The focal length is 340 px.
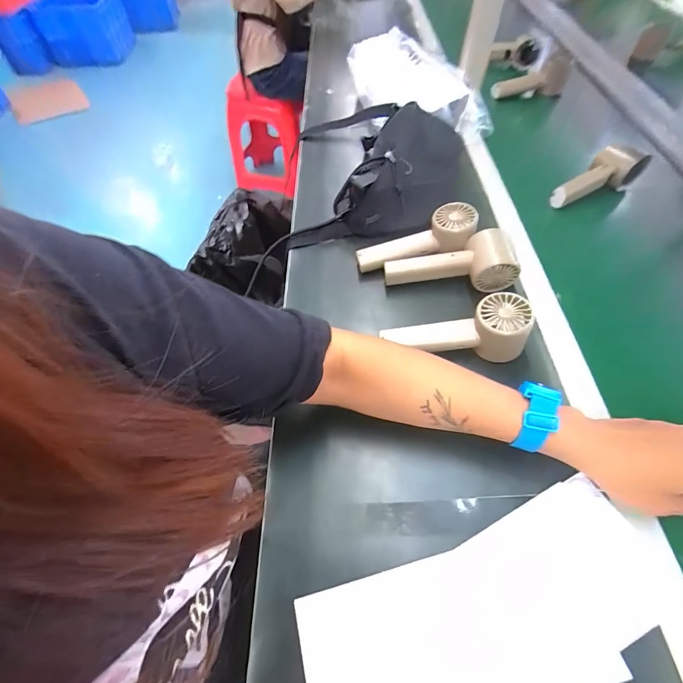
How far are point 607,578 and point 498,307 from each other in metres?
0.244

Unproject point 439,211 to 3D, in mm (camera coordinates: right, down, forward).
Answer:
(130, -172, 451)

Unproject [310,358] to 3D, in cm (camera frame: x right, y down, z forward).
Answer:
(-2.3, 1.3, 25.5)

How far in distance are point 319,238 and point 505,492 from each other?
40.4cm

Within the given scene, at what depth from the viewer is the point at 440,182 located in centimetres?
59.5

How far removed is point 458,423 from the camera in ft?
0.950

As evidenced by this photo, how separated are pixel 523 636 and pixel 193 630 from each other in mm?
238

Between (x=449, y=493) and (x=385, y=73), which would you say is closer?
(x=449, y=493)

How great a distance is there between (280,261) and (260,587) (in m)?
0.418

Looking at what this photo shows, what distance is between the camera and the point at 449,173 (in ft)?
1.943

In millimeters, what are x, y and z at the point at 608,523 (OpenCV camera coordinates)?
(226, 154, 289)

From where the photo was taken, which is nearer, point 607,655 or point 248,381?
point 248,381

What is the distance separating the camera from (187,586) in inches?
7.62

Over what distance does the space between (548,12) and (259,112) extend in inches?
42.28

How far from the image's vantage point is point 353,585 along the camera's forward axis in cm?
28.2

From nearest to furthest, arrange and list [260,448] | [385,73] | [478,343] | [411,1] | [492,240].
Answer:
[260,448], [478,343], [492,240], [385,73], [411,1]

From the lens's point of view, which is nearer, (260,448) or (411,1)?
(260,448)

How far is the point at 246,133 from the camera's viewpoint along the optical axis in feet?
5.086

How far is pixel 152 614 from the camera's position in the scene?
0.567 ft

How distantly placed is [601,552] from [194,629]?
0.312 metres

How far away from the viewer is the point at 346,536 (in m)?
0.305

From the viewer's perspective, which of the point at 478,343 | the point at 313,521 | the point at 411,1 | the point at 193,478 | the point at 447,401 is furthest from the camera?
the point at 411,1

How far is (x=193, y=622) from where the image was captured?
0.207 meters
